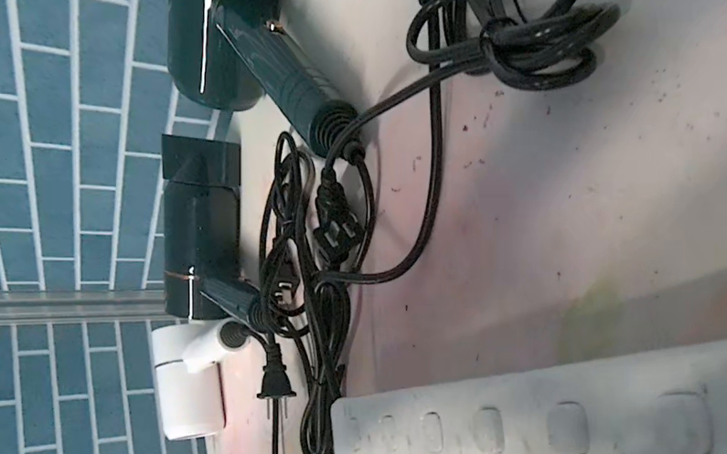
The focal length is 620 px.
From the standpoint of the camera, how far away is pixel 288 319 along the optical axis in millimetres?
482

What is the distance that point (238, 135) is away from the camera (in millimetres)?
643

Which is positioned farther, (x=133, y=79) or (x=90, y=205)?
(x=90, y=205)

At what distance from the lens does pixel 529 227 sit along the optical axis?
240 millimetres

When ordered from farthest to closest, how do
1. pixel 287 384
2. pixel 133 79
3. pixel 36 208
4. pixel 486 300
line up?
pixel 36 208 > pixel 133 79 > pixel 287 384 > pixel 486 300

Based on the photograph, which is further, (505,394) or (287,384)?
(287,384)

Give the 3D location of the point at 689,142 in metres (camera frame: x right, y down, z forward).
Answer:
(0.096, -0.022, 0.176)

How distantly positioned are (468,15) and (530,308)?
12.4cm

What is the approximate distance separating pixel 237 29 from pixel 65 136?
313mm

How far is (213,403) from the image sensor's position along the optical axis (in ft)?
2.356

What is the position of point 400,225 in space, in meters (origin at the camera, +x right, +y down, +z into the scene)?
(0.022, 0.002, 0.340)

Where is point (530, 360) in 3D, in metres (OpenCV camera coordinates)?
(0.067, 0.050, 0.234)

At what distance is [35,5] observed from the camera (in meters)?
0.568

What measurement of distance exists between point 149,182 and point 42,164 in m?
0.102

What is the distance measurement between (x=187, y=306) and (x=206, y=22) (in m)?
0.246

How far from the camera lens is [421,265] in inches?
12.51

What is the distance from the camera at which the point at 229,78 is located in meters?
0.517

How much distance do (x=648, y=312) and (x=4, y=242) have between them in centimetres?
81.1

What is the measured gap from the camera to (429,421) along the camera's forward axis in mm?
245

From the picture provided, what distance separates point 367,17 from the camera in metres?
0.382

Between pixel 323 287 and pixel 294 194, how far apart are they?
9.5cm

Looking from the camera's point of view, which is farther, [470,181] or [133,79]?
[133,79]

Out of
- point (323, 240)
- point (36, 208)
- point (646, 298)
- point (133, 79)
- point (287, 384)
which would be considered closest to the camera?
point (646, 298)
